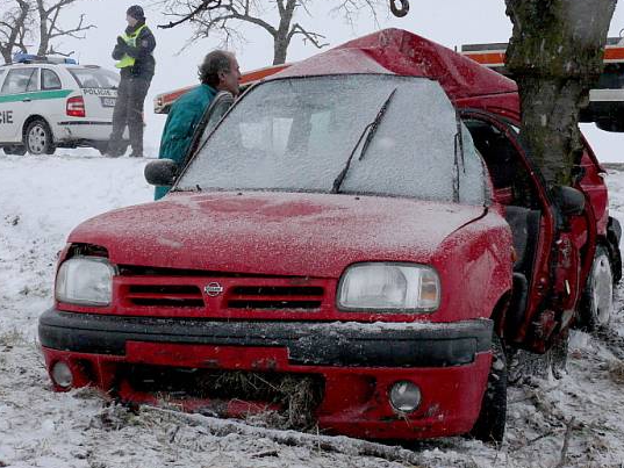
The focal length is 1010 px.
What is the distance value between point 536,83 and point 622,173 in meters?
5.75

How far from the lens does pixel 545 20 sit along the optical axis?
6.58 metres

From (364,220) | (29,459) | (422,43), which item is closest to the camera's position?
(29,459)

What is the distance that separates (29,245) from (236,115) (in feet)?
19.8

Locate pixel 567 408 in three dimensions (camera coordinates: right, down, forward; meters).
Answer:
(1.41, 0.96, 5.53)

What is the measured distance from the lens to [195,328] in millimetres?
3995

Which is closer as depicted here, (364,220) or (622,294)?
(364,220)

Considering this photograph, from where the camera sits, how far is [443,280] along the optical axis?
3905mm

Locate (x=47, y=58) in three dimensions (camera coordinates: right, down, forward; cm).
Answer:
(-473, -313, 1818)

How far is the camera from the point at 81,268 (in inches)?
172

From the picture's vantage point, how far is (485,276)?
4243 mm

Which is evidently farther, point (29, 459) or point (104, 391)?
point (104, 391)

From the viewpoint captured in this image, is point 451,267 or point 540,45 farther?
point 540,45

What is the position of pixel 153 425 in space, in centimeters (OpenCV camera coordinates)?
(-62, 75, 397)

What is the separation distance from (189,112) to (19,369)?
95.7 inches

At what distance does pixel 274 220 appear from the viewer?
4244mm

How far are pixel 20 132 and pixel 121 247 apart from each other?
14514 millimetres

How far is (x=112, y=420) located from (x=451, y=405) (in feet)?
4.42

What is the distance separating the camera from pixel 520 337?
5.21 metres

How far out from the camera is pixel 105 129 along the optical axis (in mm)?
17595

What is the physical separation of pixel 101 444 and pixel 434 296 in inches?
53.9

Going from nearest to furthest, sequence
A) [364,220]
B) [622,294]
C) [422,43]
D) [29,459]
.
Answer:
1. [29,459]
2. [364,220]
3. [422,43]
4. [622,294]

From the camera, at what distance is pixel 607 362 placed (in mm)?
6692
